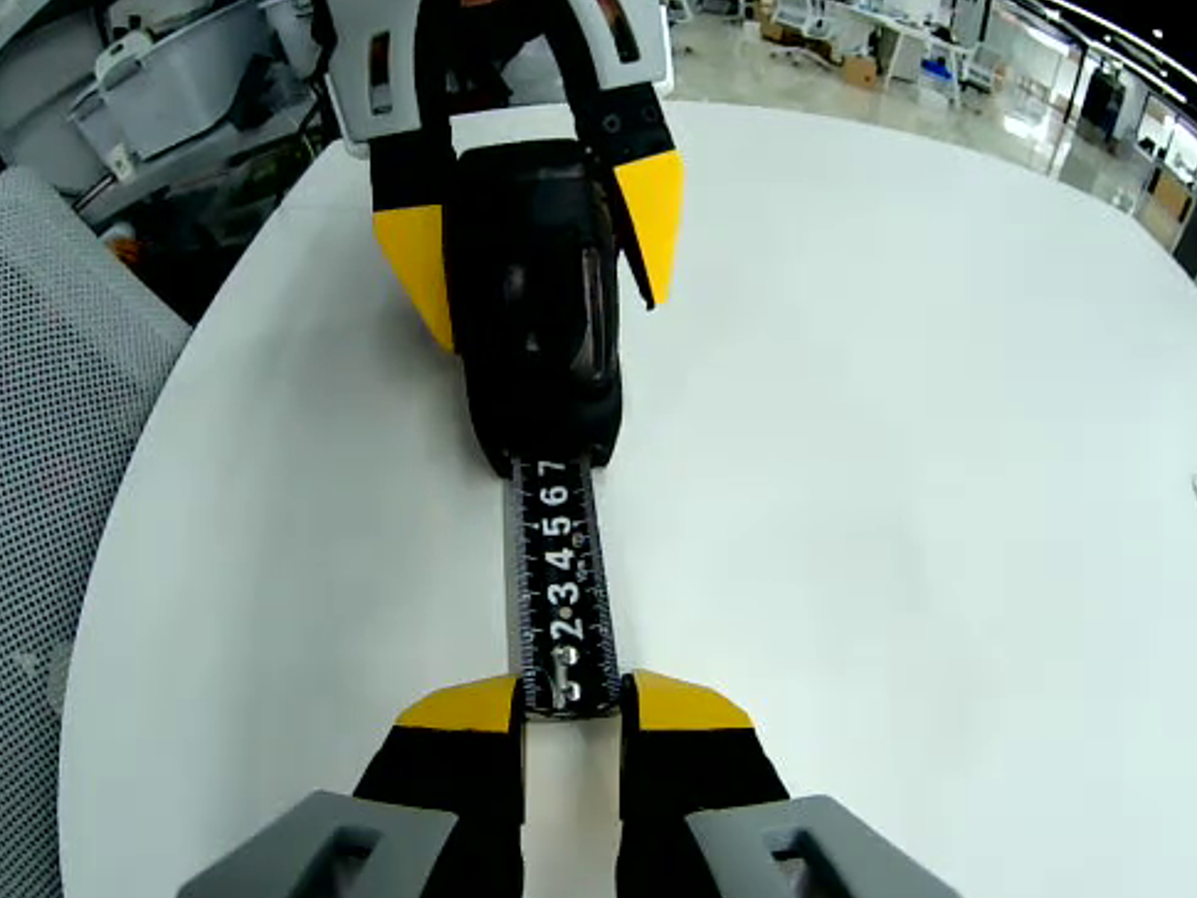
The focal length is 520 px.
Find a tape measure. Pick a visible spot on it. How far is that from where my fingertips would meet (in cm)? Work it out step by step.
Where the fingertips would meet: at (590, 657), depth ≈ 12.5 cm
Tape measure: at (561, 590), depth ≈ 12.8 cm
Ahead = object depth - fingertip depth = 12.8 - 12.5 = 0.3 cm
Right of the fingertips ≈ -0.7 cm
Down from the fingertips ≈ -1.8 cm
Straight-line distance = sqrt(ahead^2 + right^2 + down^2) = sqrt(0.3^2 + (-0.7)^2 + (-1.8)^2) = 2.0 cm
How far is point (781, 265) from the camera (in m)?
0.231
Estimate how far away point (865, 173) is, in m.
0.310
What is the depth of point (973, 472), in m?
0.156
